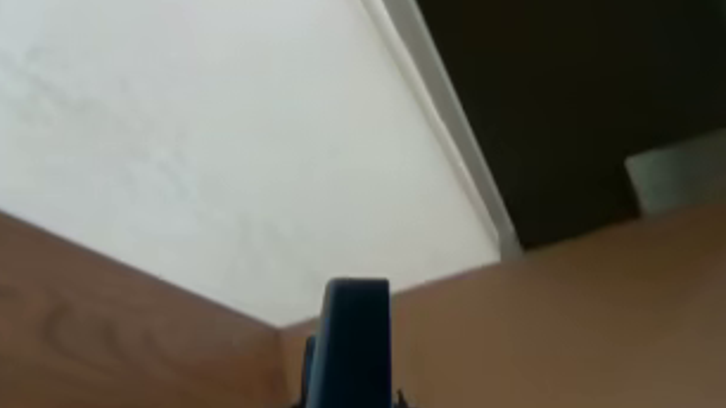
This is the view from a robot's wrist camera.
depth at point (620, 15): 67.0 centimetres
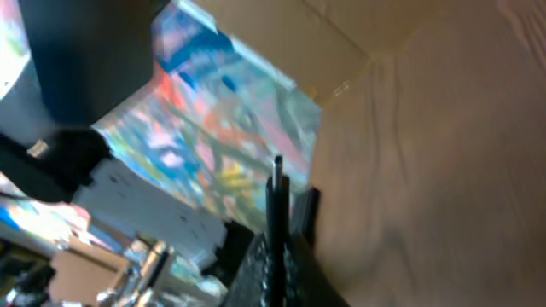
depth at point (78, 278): 316.9 centimetres
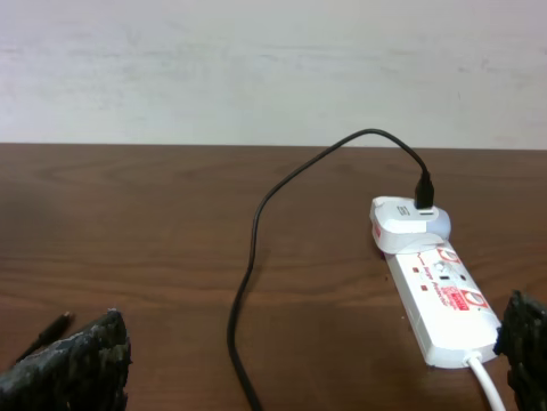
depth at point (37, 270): 37.0 centimetres
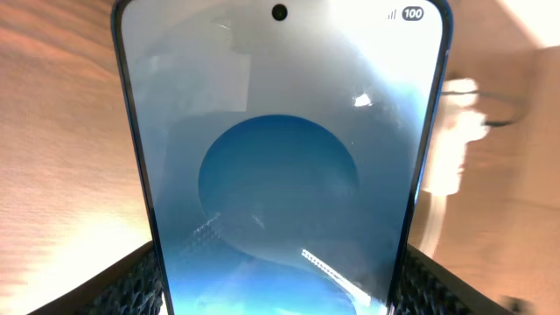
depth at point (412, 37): 6.5 centimetres
